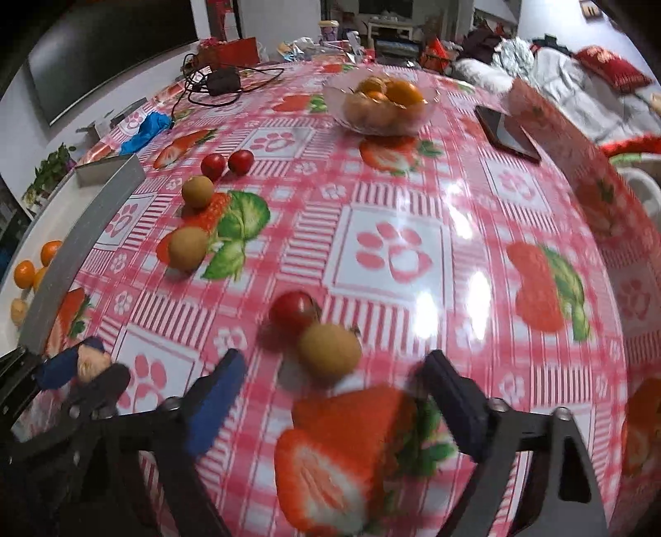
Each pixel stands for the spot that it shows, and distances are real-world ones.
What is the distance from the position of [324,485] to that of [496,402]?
0.262 ft

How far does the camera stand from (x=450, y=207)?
171 mm

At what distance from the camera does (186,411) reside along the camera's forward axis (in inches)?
2.50

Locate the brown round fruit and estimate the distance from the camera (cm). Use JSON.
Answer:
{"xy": [329, 346], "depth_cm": 9.9}

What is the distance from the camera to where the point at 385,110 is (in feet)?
0.619

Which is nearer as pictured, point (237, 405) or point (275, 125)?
point (237, 405)

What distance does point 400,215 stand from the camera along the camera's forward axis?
6.54 inches

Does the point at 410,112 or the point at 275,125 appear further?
the point at 275,125

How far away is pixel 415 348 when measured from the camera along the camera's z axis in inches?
4.72

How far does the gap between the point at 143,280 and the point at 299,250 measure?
4.53 inches

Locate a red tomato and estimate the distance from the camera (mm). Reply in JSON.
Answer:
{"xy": [294, 309], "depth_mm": 110}

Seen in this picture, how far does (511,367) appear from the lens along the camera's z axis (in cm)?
11.1

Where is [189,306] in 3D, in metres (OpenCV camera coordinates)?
(-0.085, 0.014, 0.134)

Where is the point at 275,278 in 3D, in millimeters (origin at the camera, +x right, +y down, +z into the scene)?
(-33, -2, 142)

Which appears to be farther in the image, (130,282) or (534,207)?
(534,207)

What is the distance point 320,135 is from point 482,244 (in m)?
0.184

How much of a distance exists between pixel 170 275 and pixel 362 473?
16.0cm

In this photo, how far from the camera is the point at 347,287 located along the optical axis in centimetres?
13.8

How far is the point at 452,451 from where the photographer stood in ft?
0.303
